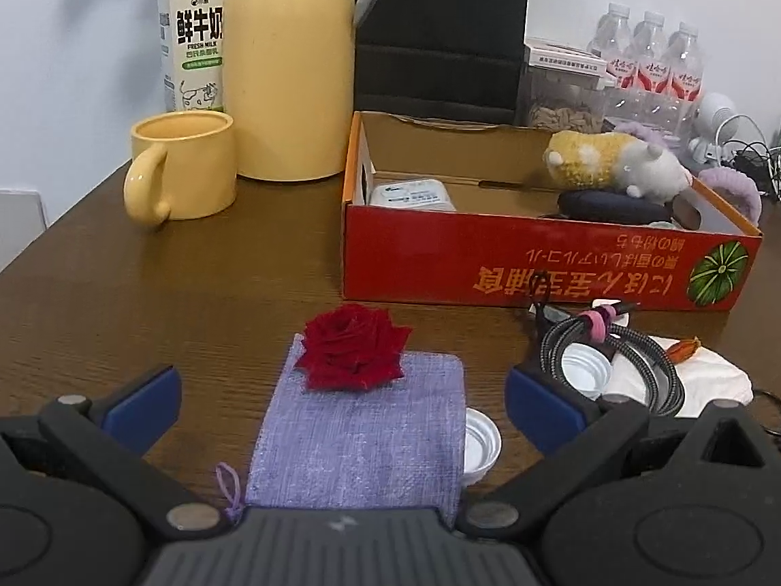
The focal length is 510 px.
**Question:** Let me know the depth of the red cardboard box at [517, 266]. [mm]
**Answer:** 317 mm.

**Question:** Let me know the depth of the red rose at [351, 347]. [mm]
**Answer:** 249 mm.

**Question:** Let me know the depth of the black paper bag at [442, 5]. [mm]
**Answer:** 563 mm.

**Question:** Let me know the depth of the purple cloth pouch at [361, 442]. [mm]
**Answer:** 218 mm.

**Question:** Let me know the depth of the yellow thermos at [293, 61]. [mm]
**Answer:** 462 mm.

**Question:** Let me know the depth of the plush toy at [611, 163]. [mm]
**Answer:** 408 mm.

